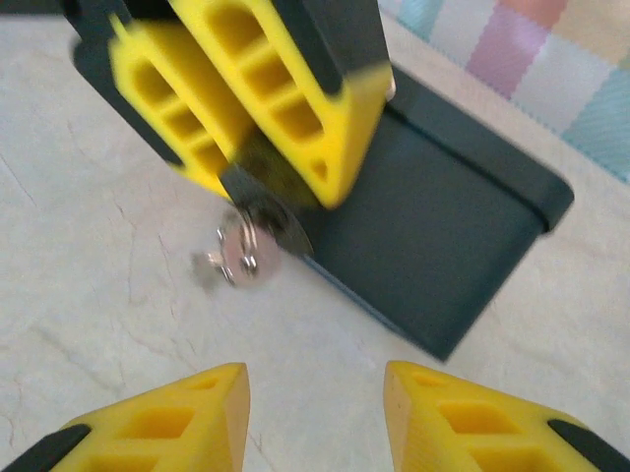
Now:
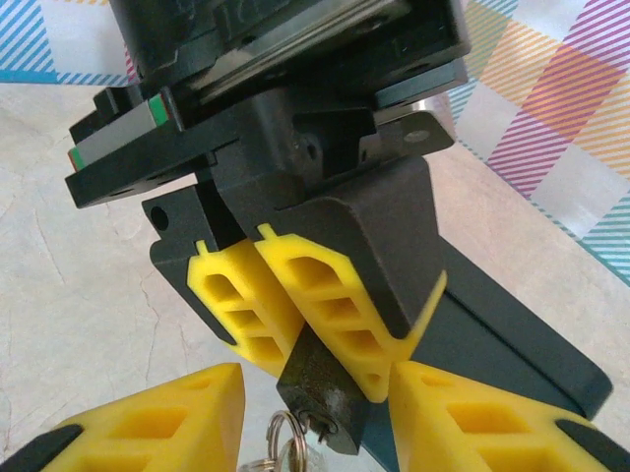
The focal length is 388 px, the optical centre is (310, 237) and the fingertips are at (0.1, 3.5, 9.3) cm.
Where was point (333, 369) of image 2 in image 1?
[280, 168]
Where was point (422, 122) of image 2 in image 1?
out of view
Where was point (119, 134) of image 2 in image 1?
out of view
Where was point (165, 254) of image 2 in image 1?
[86, 52]
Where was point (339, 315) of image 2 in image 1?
[274, 89]
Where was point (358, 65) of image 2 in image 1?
out of view
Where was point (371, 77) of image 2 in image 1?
out of view
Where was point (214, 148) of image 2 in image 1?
out of view
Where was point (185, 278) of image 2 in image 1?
[111, 79]
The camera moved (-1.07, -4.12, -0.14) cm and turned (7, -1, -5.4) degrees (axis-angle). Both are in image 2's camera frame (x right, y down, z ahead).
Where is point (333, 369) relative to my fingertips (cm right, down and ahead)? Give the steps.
Same point in image 1: (280, 168)
Lens distortion: small
Corrected for the turn = (280, 168) rotated by (-7, 1, 5.4) degrees = (291, 214)
Shift in y = 214 − 369 = -155 px
Pixels from centre = 214 − 237 = -23 px
Depth = (focal length × move down − pixels from centre × move ahead) ÷ shift = (388 × (-4.12) − (-23) × (-0.14)) ÷ (-155) = (-1598.56 − 3.22) ÷ (-155) = -1601.78 ÷ (-155) = 10.3 cm
Right of the camera = (x − centre x) × depth ÷ focal length = (333 − 310) × 10.3 ÷ 388 = 0.6 cm
Down from the camera = (y − centre y) × depth ÷ focal length = (369 − 237) × 10.3 ÷ 388 = 3.5 cm
Offset = (right, down, depth) − fingertips = (0.6, 3.5, 10.3) − (0.1, 3.5, 9.3) = (0.5, 0.0, 1.0) cm
Would closing now pinch that exact spot? maybe
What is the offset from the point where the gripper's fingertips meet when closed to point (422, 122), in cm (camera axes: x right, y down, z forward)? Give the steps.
Same point in image 1: out of view, so can't triangulate
Estimated depth ≈ 13.8 cm
Right of the camera = (x − centre x) × depth ÷ focal length = (422 − 310) × 13.8 ÷ 388 = 4.0 cm
Down from the camera = (y − centre y) × depth ÷ focal length = (122 − 237) × 13.8 ÷ 388 = -4.1 cm
Offset = (right, down, depth) − fingertips = (4.0, -4.1, 13.8) − (0.1, 3.5, 9.3) = (3.9, -7.6, 4.5) cm
Would closing now pinch that exact spot? no
